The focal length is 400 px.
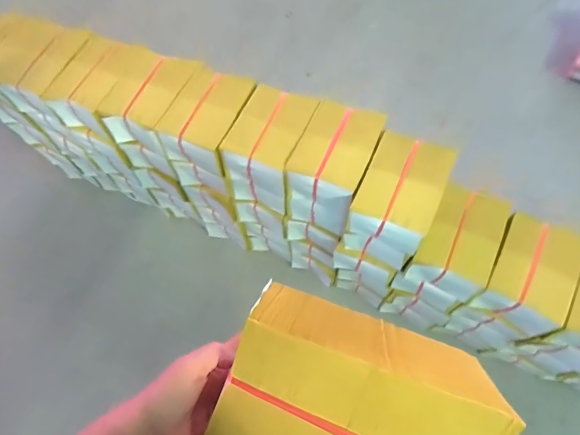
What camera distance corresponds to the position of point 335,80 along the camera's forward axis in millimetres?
1650

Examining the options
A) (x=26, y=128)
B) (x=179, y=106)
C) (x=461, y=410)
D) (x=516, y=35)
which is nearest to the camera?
(x=461, y=410)

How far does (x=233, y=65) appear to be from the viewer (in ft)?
5.251

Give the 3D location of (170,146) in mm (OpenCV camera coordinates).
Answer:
(-282, -169, 949)

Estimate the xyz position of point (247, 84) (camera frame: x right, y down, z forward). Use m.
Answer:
(-0.102, -0.316, 0.954)

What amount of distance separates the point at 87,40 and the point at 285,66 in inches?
30.41

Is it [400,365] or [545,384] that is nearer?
[400,365]

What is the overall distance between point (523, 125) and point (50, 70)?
1.695 m

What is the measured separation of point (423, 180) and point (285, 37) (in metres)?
1.157

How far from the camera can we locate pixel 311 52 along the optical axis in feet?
5.403

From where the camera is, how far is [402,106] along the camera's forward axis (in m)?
1.680

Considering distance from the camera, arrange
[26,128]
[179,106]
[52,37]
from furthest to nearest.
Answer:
[26,128] > [52,37] > [179,106]

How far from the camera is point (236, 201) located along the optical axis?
1.077 metres

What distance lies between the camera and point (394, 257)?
0.949 m

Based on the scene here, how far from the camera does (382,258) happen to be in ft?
3.154

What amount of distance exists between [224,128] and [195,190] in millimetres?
255

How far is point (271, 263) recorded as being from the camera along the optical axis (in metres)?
1.385

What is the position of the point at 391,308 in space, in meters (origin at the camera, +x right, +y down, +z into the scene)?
(0.310, 0.277, 1.222)

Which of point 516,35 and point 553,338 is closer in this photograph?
point 553,338

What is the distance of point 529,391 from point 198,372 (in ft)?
3.722

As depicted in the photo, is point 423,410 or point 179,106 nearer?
point 423,410

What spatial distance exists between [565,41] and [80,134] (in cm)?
177.0

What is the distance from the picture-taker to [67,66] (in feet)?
3.321
